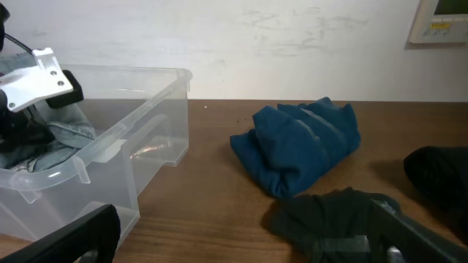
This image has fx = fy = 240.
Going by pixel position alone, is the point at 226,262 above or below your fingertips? The point at 226,262 appears below the fingertips in the picture.
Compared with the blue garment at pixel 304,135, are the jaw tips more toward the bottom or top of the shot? The jaw tips are closer to the bottom edge than the blue garment at pixel 304,135.
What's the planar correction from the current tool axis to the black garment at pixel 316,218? It's 9.1cm to the right and 12.1cm down.
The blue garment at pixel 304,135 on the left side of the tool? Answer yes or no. no
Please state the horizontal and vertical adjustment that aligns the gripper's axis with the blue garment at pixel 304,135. It's 9.2cm to the right and 6.1cm down.
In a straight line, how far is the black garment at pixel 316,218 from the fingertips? About 19.5cm from the black garment at pixel 316,218.
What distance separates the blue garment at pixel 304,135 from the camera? Approximately 30.5cm.
